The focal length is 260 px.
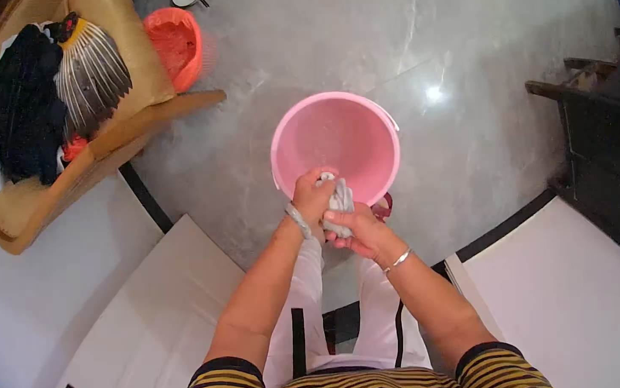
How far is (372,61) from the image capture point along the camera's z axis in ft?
2.442

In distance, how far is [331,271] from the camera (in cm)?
117.6

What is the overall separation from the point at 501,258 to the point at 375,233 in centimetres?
73.4

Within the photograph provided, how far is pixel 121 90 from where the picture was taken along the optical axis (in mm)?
405

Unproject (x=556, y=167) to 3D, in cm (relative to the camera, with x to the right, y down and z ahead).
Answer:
(105.2, -9.0, 75.1)

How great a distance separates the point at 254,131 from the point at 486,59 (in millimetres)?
882

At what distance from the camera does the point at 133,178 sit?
914 millimetres

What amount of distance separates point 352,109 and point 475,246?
80.6 centimetres

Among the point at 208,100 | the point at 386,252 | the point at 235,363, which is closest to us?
the point at 235,363

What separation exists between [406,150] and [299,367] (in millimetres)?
752

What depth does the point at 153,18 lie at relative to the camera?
19.15 inches

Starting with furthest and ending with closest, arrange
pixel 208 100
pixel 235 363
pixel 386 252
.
pixel 208 100, pixel 386 252, pixel 235 363

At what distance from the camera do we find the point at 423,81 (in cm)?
75.8

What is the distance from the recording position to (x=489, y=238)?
0.948m

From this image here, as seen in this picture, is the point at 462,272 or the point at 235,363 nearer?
the point at 235,363

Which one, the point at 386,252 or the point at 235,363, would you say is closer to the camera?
the point at 235,363

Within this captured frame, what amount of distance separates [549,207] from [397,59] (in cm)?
91.5

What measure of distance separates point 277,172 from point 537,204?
3.662ft

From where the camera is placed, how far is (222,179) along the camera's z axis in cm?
92.7

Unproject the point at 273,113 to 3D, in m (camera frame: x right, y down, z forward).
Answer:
(-0.125, -0.267, 0.846)

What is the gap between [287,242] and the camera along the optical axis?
1.287 ft

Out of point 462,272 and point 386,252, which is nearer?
point 386,252

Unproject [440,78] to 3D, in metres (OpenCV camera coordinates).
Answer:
(0.435, -0.386, 0.742)
